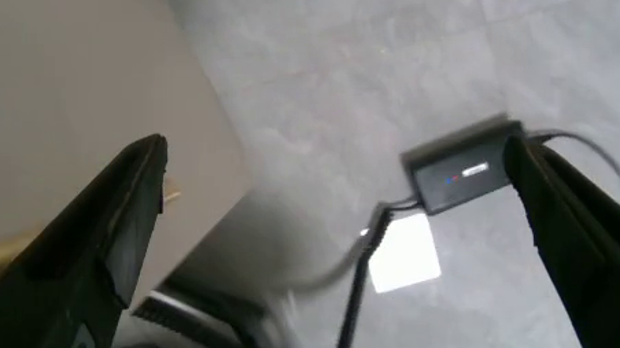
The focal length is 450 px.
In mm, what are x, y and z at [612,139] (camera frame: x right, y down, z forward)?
(551, -64, 816)

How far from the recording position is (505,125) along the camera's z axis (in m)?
0.79

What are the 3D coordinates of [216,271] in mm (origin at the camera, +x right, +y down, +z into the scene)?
(-173, 180, 829)

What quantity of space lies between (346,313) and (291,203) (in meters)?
0.23

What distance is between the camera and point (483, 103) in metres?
0.80

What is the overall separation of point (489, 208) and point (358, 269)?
0.846ft

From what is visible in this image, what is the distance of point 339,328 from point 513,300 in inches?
12.87

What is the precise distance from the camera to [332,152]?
80.2cm

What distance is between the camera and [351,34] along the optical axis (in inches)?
30.73

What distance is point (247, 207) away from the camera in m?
0.81

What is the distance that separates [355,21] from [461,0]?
7.51 inches

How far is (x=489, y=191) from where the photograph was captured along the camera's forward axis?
2.519 feet

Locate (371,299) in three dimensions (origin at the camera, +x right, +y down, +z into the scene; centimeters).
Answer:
(11.2, 23.1, 83.6)

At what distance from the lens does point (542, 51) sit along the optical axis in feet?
2.59

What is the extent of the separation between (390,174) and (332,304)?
26.6cm

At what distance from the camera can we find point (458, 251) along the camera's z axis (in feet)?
2.69

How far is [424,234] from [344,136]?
0.23m

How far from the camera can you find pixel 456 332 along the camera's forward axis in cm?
85.0
